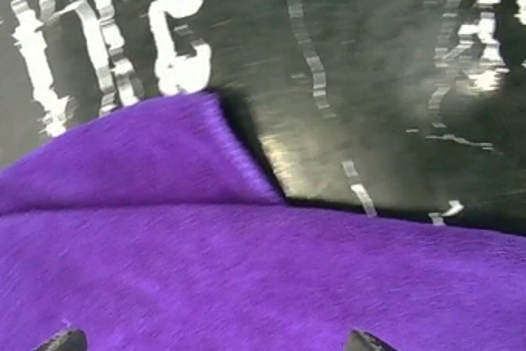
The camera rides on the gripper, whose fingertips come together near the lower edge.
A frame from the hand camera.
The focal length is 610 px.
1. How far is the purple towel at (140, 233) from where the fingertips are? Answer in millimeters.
133 mm.
